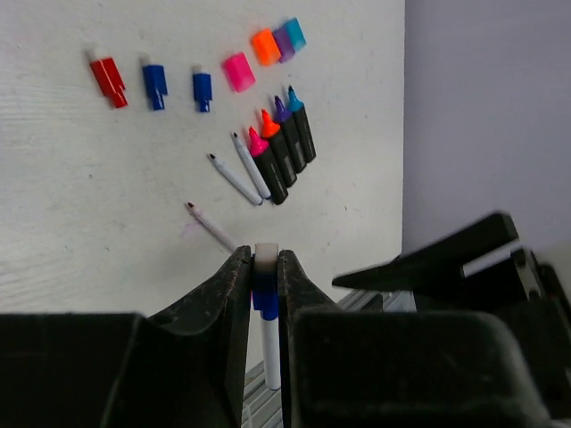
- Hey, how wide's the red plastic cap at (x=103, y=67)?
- Approx. 1.6cm
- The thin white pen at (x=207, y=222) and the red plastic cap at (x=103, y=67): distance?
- Approx. 15.4cm
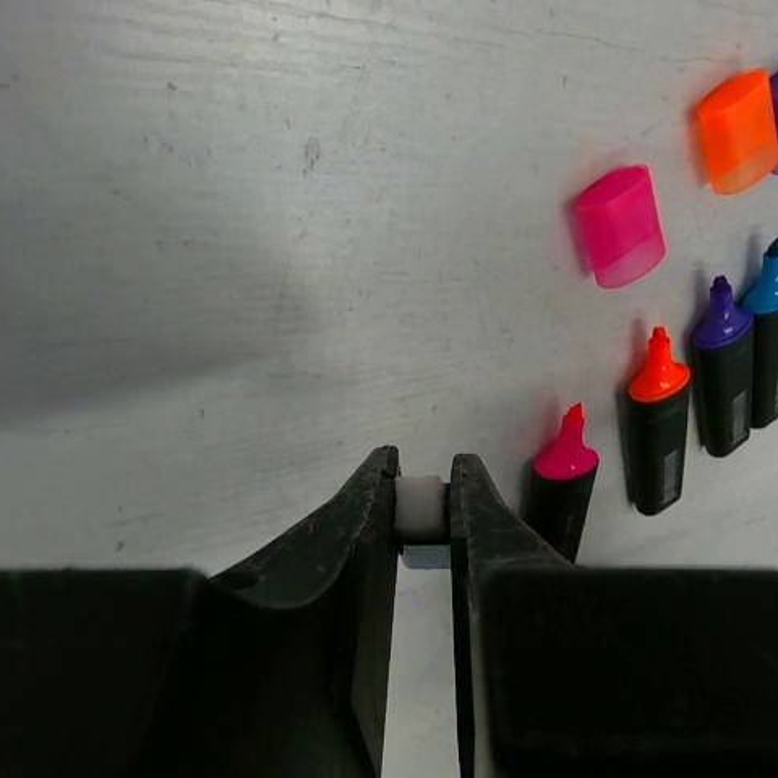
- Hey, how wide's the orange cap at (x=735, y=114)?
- Approx. 2.5cm
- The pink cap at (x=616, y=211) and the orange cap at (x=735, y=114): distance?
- Approx. 5.3cm
